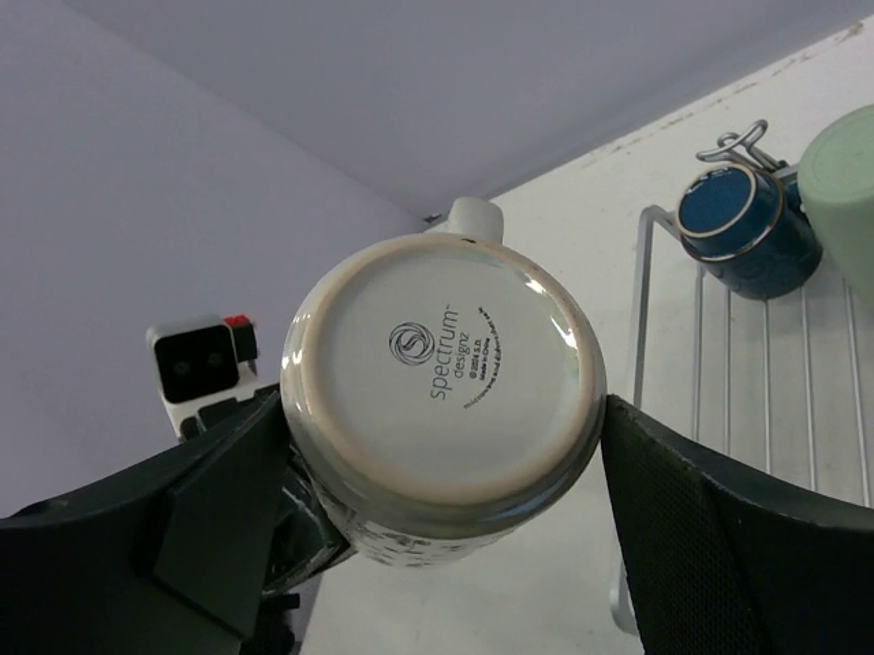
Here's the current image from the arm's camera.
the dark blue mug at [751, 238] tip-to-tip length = 9.6cm
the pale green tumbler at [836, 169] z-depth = 24.2cm
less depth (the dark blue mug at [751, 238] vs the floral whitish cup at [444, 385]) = The floral whitish cup
